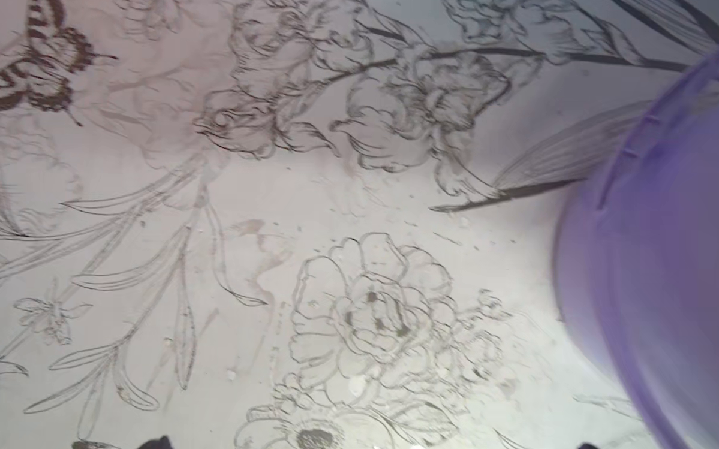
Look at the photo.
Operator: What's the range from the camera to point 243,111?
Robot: about 266 millimeters
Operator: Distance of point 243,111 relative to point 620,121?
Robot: about 250 millimeters
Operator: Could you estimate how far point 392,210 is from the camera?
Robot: about 264 millimeters
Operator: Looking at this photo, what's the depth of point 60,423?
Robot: about 257 millimeters
